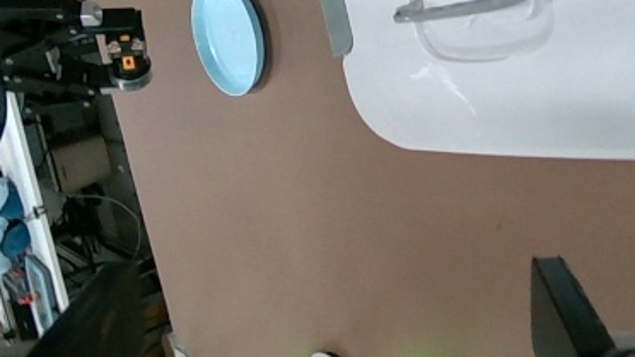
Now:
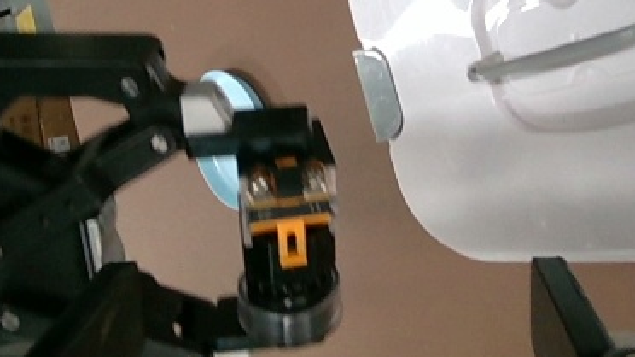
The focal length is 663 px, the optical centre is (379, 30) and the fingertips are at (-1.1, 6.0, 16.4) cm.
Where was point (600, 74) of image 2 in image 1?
[486, 23]
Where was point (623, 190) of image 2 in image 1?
[499, 106]
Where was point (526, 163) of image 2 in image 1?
[437, 81]
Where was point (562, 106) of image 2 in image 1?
[461, 43]
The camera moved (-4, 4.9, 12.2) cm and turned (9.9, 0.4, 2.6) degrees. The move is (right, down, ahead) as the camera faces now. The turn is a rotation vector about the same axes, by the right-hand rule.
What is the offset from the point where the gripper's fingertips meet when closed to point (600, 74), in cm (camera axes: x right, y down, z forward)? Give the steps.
Same point in image 1: (486, 23)
Lens distortion: small
With the camera's turn undone = (486, 23) rotated by (-9.9, -0.4, -2.6) degrees = (485, 134)
Parallax in x = 485 - 600 = -115 px
Pixels from centre = 485 - 379 = 106 px
Depth = (focal length · move right - pixels from centre · move ahead) / parallax = (663 · (-4) - 106 · 12.2) / (-115) = (-2652 - 1293.2) / (-115) = -3945.2 / (-115) = 34.3 cm
Right of the camera = (x - centre x) · depth / focal length = (600 - 379) · 34.3 / 663 = 11.4 cm
Down from the camera = (y - centre y) · depth / focal length = (74 - 30) · 34.3 / 663 = 2.3 cm
Offset = (right, down, depth) - fingertips = (11.4, 2.3, 34.3) - (-1.1, 6.0, 16.4) = (12.5, -3.7, 17.9) cm
Would closing now pinch that exact spot? no
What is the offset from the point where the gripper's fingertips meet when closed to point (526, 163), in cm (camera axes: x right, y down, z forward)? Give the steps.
Same point in image 1: (437, 81)
Lens distortion: small
With the camera's turn undone = (437, 81) rotated by (-9.9, -0.4, -2.6) degrees = (439, 196)
Parallax in x = 439 - 526 = -87 px
Pixels from centre = 439 - 379 = 60 px
Depth = (focal length · move right - pixels from centre · move ahead) / parallax = (663 · (-4) - 60 · 12.2) / (-87) = (-2652 - 732) / (-87) = -3384 / (-87) = 38.9 cm
Right of the camera = (x - centre x) · depth / focal length = (526 - 379) · 38.9 / 663 = 8.6 cm
Down from the camera = (y - centre y) · depth / focal length = (163 - 30) · 38.9 / 663 = 7.8 cm
Offset = (right, down, depth) - fingertips = (8.6, 7.8, 38.9) - (-1.1, 6.0, 16.4) = (9.7, 1.8, 22.5) cm
Would closing now pinch that exact spot? no
